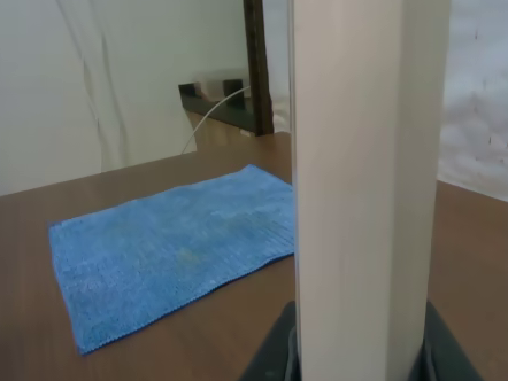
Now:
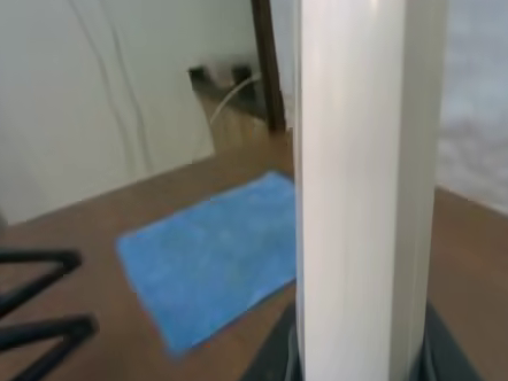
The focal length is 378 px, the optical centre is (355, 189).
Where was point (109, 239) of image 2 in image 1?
[45, 225]
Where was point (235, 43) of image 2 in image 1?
[229, 62]
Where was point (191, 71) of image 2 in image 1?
[181, 87]
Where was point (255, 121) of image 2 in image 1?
[243, 132]
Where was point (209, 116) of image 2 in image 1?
[196, 127]
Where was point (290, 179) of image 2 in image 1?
[271, 172]
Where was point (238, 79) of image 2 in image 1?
[228, 91]
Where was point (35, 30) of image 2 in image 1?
[18, 32]
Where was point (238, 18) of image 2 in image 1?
[234, 38]
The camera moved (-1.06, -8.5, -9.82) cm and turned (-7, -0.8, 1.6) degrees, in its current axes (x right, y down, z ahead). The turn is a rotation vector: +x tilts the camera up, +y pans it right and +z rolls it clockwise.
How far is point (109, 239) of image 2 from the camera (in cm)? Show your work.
In image 1: (45, 225)
Lens distortion: small
Without the rotation = (45, 225) rotated by (7, 0.8, -1.6) degrees = (56, 187)
Shift in x = 56 − 109 = -53 px
Pixels from centre = 56 − 355 = -299 px
Depth = (focal length × move right − pixels from centre × move ahead) / shift = (378 × (-1.06) − (-299) × (-9.82)) / (-53) = (-400.68 − 2936.18) / (-53) = -3336.86 / (-53) = 63.0 cm
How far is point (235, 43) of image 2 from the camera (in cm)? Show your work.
In image 1: (229, 62)
Lens distortion: small
Without the rotation = (229, 62) rotated by (7, 0.8, -1.6) degrees = (224, 13)
Shift in y = 13 − 43 = -30 px
Pixels from centre = 13 − 189 = -176 px
Depth = (focal length × move down − pixels from centre × move ahead) / shift = (378 × (-8.5) − (-176) × (-9.82)) / (-30) = (-3213 − 1728.32) / (-30) = -4941.32 / (-30) = 164.7 cm
